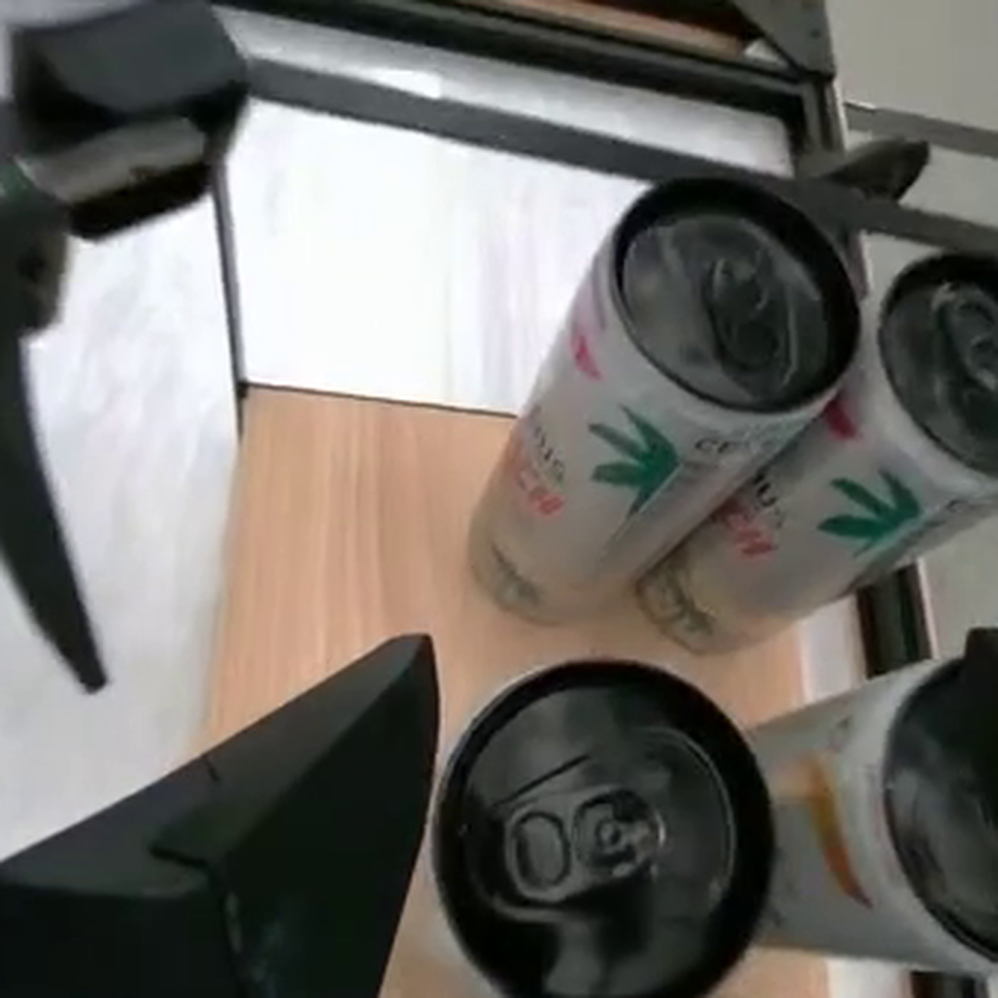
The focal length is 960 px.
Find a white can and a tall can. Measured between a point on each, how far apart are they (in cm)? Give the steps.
White can: pixel (896, 887), depth ≈ 15.8 cm
Tall can: pixel (955, 422), depth ≈ 19.0 cm
Gap in the image plane ≈ 8.4 cm
Depth gap = 19.0 − 15.8 = 3.2 cm
Straight-line distance = √(gap in the image plane² + depth gap²) = √(8.4² + 3.2²) = 9.0 cm
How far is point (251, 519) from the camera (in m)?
0.30
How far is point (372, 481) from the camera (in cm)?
31.3
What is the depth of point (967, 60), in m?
1.85
